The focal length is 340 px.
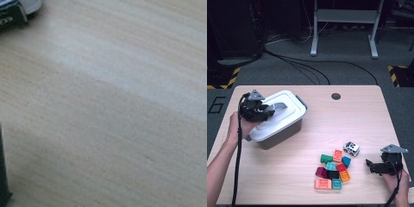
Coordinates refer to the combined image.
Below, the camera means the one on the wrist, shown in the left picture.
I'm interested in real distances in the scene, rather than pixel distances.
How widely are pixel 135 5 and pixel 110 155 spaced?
61 mm

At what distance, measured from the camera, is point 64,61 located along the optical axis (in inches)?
4.72

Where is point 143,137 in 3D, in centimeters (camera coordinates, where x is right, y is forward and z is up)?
(1.2, 10.4, -1.0)

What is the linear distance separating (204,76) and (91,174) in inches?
1.96

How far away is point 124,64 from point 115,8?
0.026 m

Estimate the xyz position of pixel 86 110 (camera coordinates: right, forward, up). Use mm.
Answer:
(-5, 110, -2)

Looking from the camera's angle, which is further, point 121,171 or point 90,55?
point 90,55

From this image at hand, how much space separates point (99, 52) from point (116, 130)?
0.031m

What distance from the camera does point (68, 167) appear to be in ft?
0.333

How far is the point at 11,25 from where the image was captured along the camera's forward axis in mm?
122

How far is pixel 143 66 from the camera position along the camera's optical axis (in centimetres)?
11.6

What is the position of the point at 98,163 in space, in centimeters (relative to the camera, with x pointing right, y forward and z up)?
(-0.1, 10.1, -1.8)

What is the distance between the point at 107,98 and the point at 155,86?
17mm

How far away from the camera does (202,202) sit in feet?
0.306

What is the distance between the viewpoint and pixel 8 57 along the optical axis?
122mm

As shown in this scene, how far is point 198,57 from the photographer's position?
0.383ft

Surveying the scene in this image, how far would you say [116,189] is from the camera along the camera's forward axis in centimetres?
9.7

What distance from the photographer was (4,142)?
0.347 feet

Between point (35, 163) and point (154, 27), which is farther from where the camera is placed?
point (154, 27)

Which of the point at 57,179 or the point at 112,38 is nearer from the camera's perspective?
the point at 57,179
